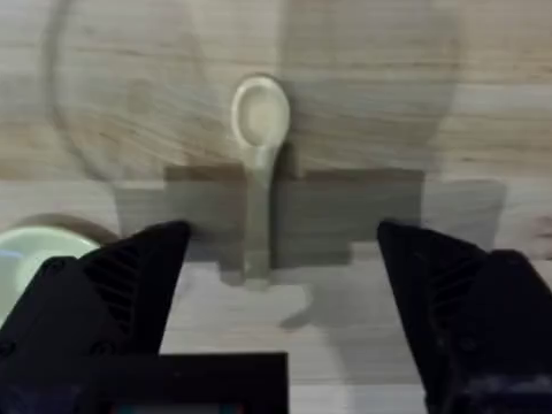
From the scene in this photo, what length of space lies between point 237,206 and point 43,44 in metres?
0.105

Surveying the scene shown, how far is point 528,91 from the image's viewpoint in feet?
0.591

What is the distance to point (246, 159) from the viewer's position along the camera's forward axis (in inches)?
7.46

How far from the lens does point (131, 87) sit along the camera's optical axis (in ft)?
0.580

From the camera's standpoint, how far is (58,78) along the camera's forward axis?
17.5 centimetres

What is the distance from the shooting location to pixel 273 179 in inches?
7.76

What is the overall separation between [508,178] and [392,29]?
9.1 cm

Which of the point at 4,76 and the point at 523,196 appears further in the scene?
the point at 523,196

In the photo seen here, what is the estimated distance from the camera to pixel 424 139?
18.9 cm

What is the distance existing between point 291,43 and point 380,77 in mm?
40

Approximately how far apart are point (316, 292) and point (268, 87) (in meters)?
0.113

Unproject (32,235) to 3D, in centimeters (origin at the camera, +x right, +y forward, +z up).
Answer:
(-11.4, 19.7, -1.3)

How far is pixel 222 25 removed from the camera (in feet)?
0.546

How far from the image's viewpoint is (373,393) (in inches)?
10.40

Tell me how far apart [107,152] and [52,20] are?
0.056 m

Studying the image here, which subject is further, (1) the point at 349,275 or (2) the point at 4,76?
(1) the point at 349,275

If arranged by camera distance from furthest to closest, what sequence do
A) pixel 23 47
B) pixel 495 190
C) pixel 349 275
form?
pixel 349 275 > pixel 495 190 > pixel 23 47

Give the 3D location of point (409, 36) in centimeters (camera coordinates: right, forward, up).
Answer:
(5.4, 16.9, 6.9)

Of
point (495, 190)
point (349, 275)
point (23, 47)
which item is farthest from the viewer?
point (349, 275)

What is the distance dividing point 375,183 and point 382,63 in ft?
0.179

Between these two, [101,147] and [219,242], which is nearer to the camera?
[101,147]

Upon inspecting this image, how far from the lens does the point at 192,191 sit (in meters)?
0.199

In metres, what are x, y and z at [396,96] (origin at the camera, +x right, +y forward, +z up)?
(0.052, 0.180, 0.048)
